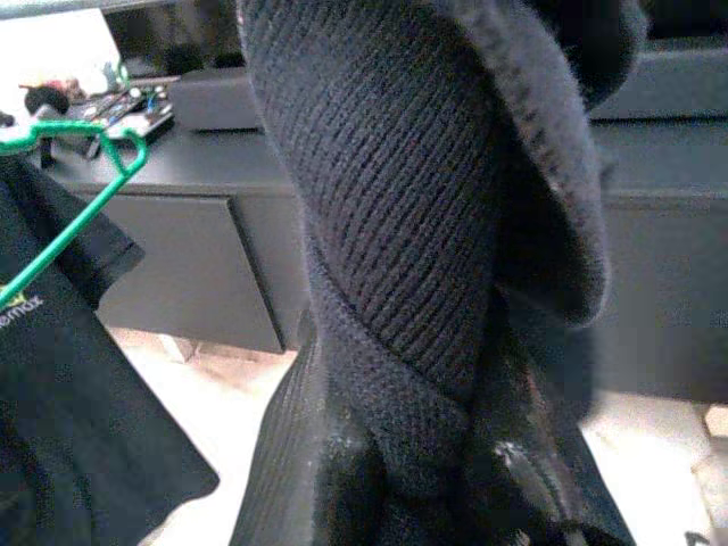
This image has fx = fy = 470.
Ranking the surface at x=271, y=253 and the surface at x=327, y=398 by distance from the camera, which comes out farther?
The surface at x=271, y=253

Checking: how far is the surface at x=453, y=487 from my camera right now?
6 cm

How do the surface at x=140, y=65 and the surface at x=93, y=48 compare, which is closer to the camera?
The surface at x=140, y=65

